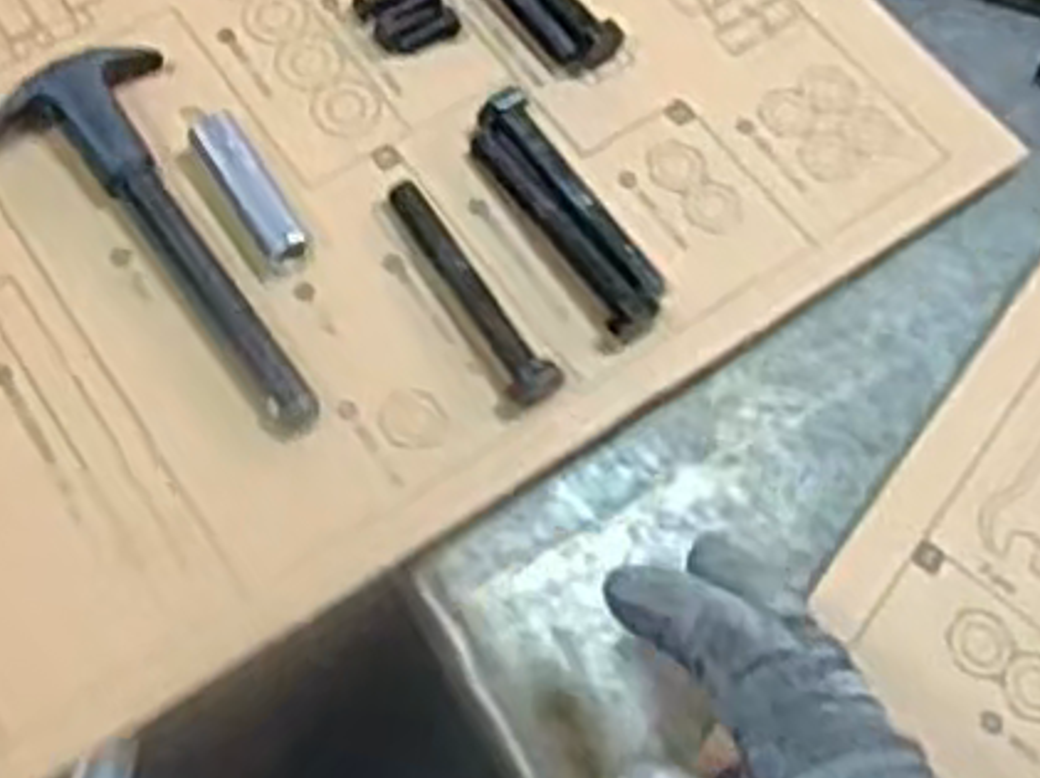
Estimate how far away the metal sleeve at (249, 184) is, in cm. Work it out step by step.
Edge pixels: (200, 113), (296, 269)
Actual size ≈ 5.2 cm
Apparent size = √((296 - 200)² + (269 - 113)²) = 183 px
Focal length ≈ 1670 px
Distance from the camera = focal length · actual size / apparent size = 1670 · 5.2 / 183 = 47.5 cm
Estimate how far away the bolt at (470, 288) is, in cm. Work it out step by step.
Edge pixels: (387, 193), (545, 399)
Actual size ≈ 7.2 cm
Apparent size = √((545 - 387)² + (399 - 193)²) = 260 px
Distance from the camera = focal length · actual size / apparent size = 1670 · 7.2 / 260 = 46.2 cm
